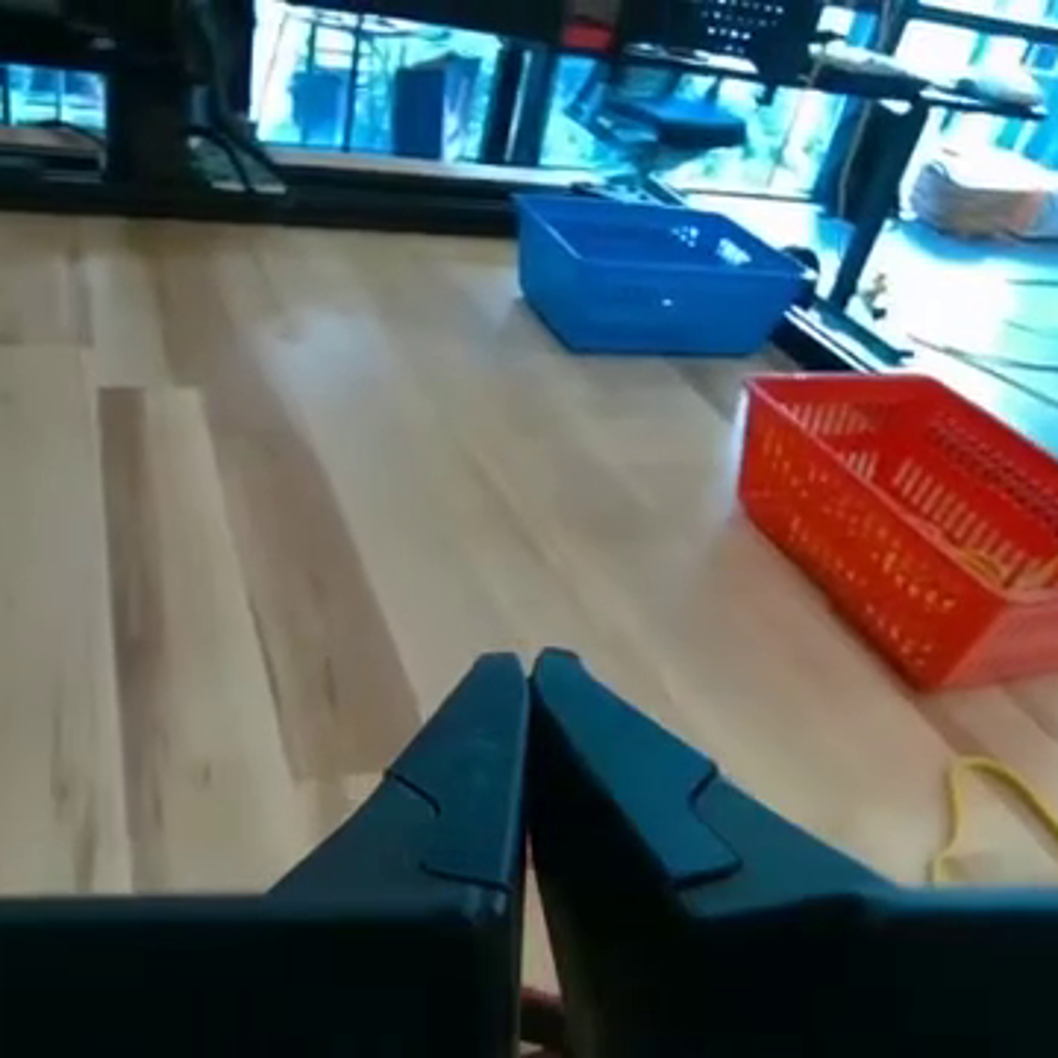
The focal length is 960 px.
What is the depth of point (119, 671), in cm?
28.9
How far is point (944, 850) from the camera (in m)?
0.29
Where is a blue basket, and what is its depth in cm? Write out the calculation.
Pixel: (662, 268)
Edges: (519, 269), (804, 277)
Size in the image = √((804 − 519)² + (277 − 269)²) = 285 px
True size ≈ 16.3 cm
Distance = focal length × true size ÷ size in the image = 960 × 16.3 ÷ 285 = 54.9 cm
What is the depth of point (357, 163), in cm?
73.5
